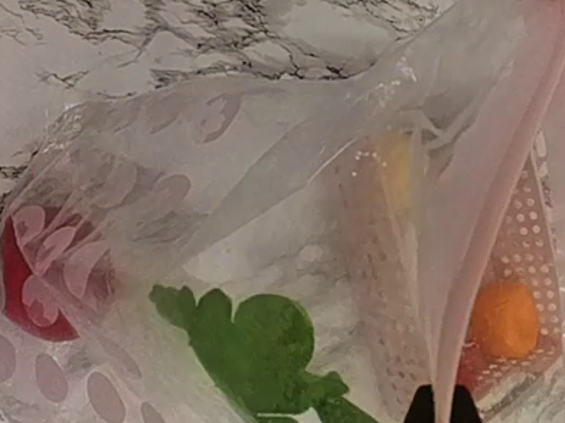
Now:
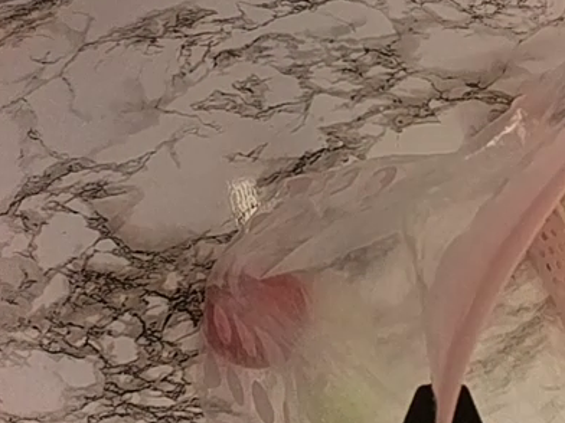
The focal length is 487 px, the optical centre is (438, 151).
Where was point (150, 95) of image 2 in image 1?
out of view
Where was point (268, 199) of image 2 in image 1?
[72, 138]
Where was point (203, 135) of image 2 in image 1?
[21, 42]
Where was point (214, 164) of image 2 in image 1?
[22, 80]
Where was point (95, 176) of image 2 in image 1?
out of view
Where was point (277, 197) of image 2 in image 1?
[82, 139]
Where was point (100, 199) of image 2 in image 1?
out of view
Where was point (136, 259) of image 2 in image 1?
out of view
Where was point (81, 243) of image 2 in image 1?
out of view
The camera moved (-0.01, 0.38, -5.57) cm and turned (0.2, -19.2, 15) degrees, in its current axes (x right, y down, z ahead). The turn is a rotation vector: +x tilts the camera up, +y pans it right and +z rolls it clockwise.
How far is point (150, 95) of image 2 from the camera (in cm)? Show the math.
In image 1: out of view, so can't triangulate
Depth ≈ 36.5 cm
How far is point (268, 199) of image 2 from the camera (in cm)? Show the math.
In image 1: (72, 138)
Lens distortion: too large to triangulate
Depth ≈ 38.0 cm
